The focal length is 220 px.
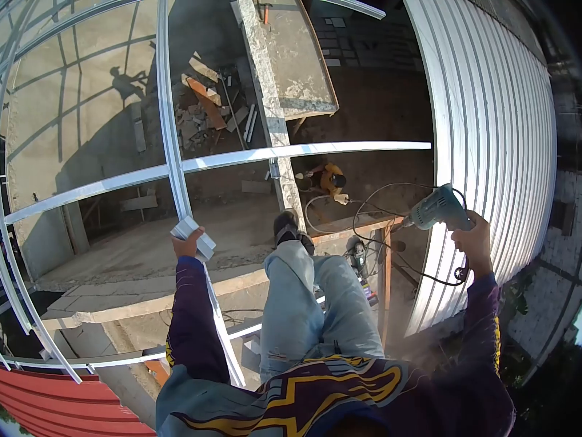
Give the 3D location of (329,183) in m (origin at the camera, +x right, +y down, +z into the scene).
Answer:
(0.546, -0.486, 3.079)

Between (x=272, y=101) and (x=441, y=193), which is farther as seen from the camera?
(x=272, y=101)

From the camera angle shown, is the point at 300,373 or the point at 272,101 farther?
the point at 272,101

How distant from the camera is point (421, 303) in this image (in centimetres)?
242.3

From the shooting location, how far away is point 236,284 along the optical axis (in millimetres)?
1058

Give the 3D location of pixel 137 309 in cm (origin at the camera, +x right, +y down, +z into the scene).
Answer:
(-76.7, 47.8, 87.1)

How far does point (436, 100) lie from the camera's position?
149.6 cm

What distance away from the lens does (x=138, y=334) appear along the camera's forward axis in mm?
1475

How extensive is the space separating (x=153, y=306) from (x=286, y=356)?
818 mm

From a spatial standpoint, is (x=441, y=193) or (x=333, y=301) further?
(x=333, y=301)

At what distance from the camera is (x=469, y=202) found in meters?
2.015

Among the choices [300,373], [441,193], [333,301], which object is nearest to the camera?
[300,373]

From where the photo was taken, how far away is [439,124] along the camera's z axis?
62.98 inches

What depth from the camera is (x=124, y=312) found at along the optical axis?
0.843 m

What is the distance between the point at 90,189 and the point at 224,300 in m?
1.199

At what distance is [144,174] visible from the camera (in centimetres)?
62.5

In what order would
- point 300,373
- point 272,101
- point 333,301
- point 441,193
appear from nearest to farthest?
1. point 300,373
2. point 441,193
3. point 333,301
4. point 272,101

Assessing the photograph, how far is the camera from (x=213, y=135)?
3.945m

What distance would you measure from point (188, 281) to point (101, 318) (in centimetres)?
90.6

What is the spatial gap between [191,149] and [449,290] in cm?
513.6

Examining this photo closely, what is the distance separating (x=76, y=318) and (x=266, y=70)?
1762 millimetres

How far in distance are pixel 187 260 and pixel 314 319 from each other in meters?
0.370

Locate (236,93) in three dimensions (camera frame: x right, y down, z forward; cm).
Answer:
(-101.7, -246.6, 382.3)
